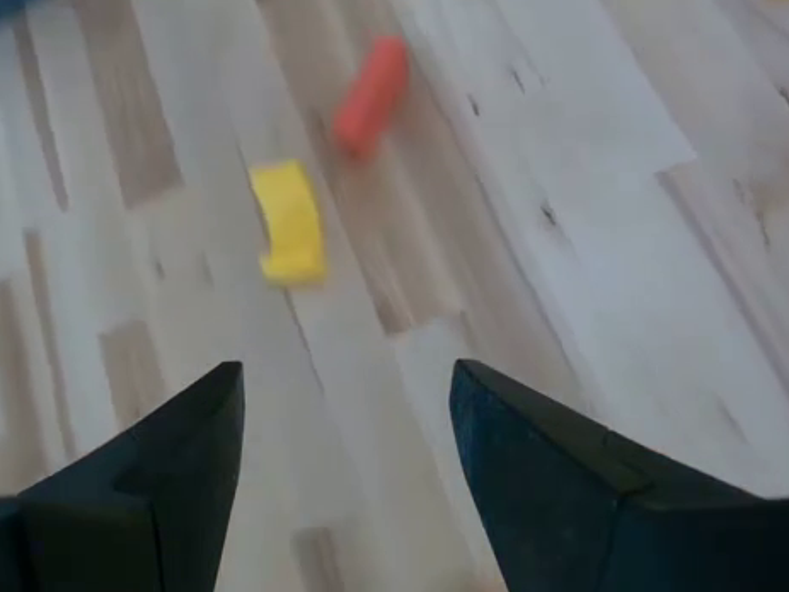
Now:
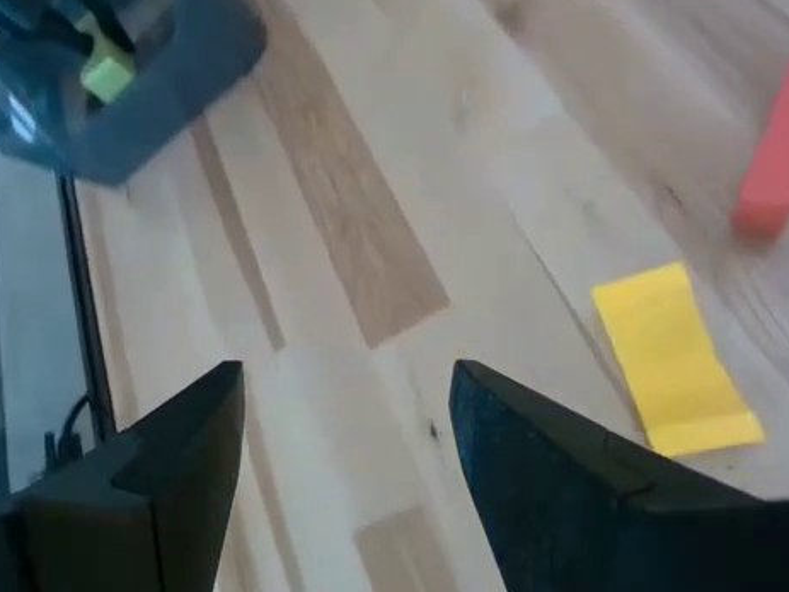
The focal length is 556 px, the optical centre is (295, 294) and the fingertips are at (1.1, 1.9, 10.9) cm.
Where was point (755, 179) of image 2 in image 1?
[345, 113]
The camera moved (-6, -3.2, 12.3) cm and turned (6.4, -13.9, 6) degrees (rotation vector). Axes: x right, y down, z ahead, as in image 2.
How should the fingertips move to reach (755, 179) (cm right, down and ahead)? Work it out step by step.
Match in image 1: (345, 113)
Lens distortion: small
Without the rotation = (345, 113) rotated by (-6.4, 13.9, -6) degrees = (466, 161)
Disparity in x = 466 - 755 = -289 px
Pixels from centre = 466 - 295 = 171 px
Depth = (focal length * move right - pixels from centre * move ahead) / disparity = (556 * (-6) - 171 * 12.3) / (-289) = (-3336 - 2103.3) / (-289) = -5439.3 / (-289) = 18.8 cm
Right of the camera ~ 15.8 cm
Down from the camera ~ -3.9 cm
Offset = (right, down, depth) - fingertips = (15.8, -3.9, 18.8) - (1.1, 1.9, 10.9) = (14.7, -5.8, 7.9) cm
Between the fingers? no
